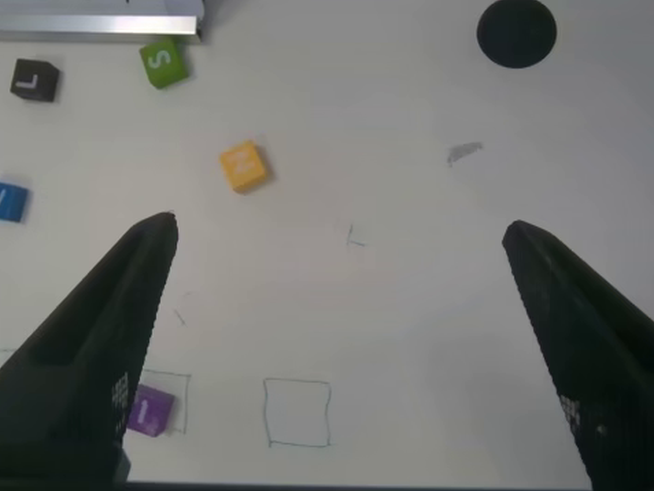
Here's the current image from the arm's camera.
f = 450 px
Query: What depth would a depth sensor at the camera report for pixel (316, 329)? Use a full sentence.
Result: The distance between the camera and pixel (316, 329) comes out to 33.6 cm.
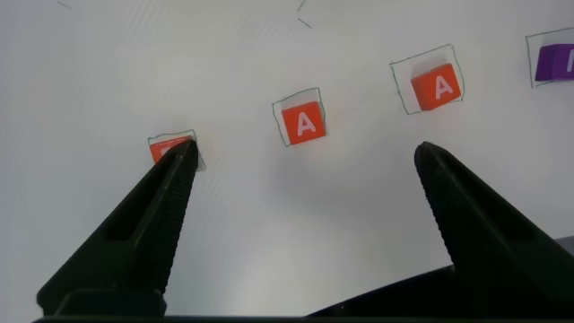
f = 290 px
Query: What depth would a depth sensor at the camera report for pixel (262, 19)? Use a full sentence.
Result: The distance between the camera and pixel (262, 19) comes out to 23.1 cm.
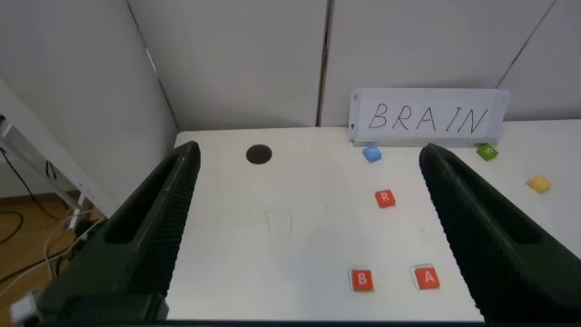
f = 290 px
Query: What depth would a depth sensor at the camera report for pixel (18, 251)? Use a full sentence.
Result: The distance between the camera and pixel (18, 251) comes out to 126.8 cm.
